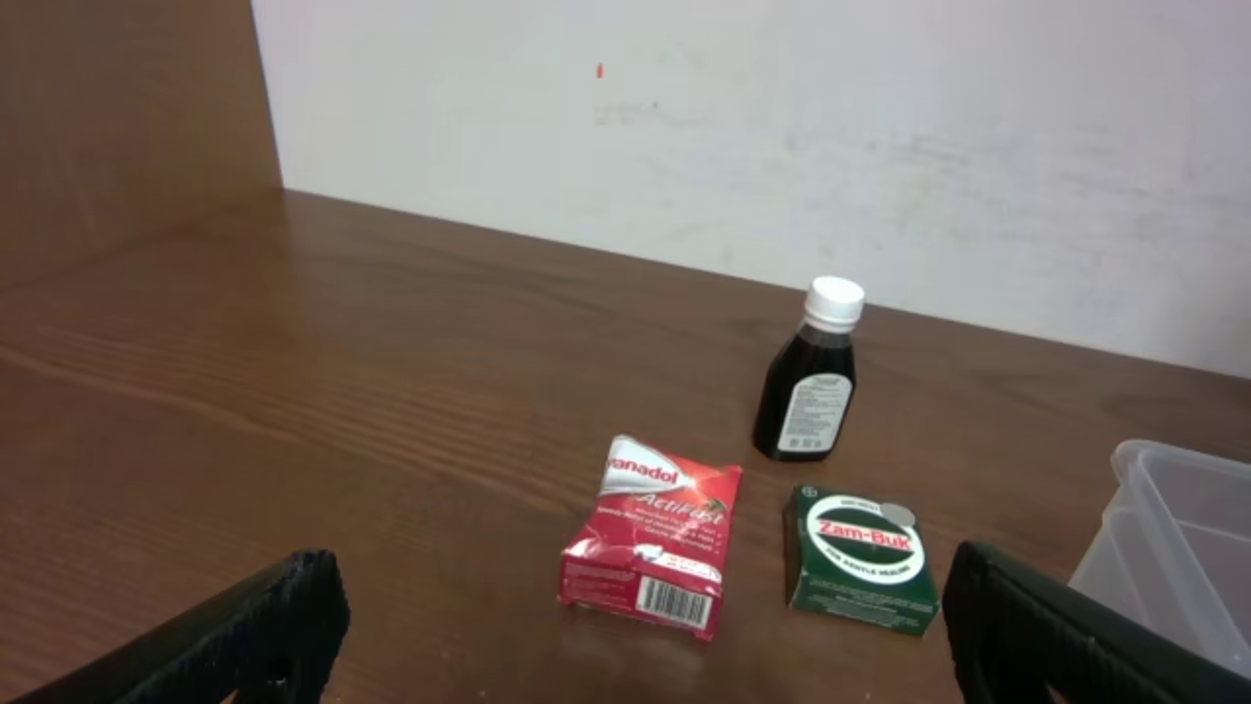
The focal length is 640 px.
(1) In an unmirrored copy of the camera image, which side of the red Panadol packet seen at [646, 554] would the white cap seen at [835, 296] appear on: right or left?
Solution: Right
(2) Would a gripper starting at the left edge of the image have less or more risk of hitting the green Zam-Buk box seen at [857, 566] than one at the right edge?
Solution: Less
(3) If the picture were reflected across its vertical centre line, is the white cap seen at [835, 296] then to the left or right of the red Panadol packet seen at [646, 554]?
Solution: Left
